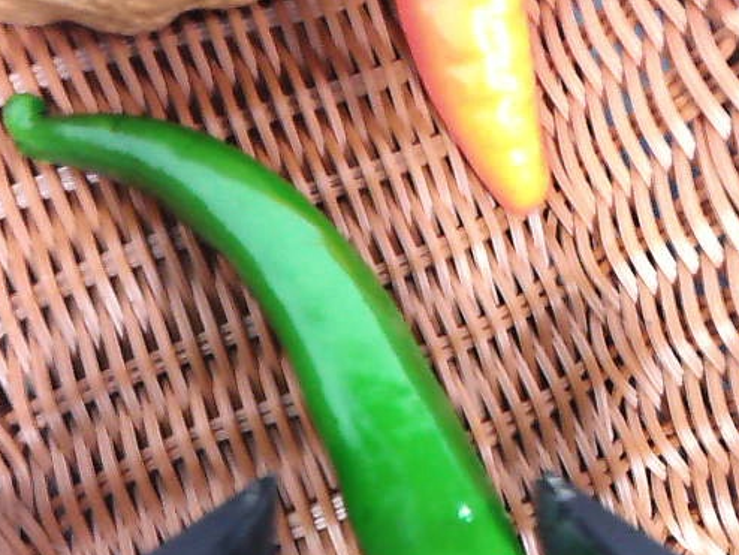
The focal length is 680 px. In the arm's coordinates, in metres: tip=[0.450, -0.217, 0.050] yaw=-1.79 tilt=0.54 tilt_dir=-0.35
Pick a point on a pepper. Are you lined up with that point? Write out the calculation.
Pepper: pixel (353, 389)
Going straight down, the gripper lands at: (407, 495)
Gap right in the image ≈ -0.009 m
Gap up in the image ≈ 0.019 m
Image right, in the arm's axes = (cos(yaw), sin(yaw)) = (cos(-1.79), sin(-1.79)) = (-0.217, -0.976)
Image up, in the arm's axes = (-sin(yaw), cos(yaw)) = (0.976, -0.217)
Move = gap right × image right + gap up × image up = -0.009 × (-0.217, -0.976) + 0.019 × (0.976, -0.217) = (0.020, 0.005) m
New position = tip + move = (0.450, -0.217) + (0.020, 0.005) = (0.470, -0.212) m
Length of the move = √(0.020² + 0.005²) = 0.021 m
Lined up (within 0.02 m)? 0.021 ≥ 0.02, so no
